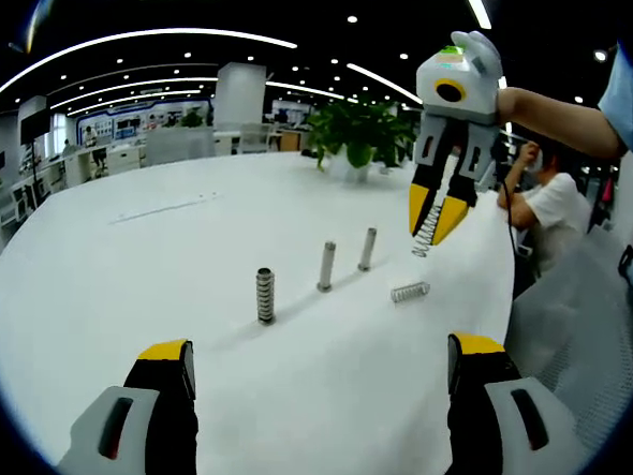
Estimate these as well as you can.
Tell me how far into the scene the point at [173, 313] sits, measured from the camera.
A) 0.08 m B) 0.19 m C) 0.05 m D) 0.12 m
B
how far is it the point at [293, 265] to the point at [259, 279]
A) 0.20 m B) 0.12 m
B
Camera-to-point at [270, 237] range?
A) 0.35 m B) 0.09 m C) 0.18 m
A
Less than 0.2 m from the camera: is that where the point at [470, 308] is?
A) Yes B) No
B
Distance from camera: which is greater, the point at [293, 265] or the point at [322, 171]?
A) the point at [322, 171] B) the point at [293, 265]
A
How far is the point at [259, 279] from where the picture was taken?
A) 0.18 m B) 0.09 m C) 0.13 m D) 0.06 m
A
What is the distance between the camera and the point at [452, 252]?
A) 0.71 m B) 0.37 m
B
